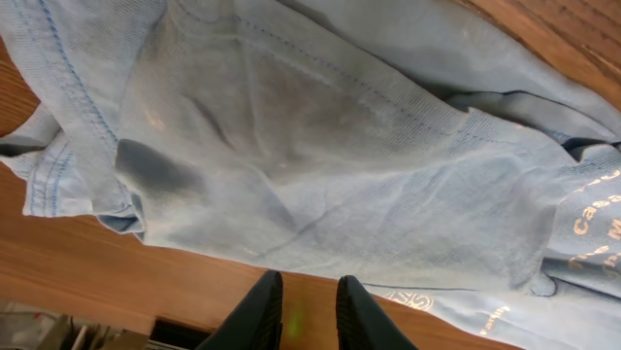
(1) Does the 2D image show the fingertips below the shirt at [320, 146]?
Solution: yes
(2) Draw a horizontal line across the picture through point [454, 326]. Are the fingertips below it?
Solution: no
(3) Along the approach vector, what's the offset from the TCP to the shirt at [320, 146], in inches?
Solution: around 1.7 inches
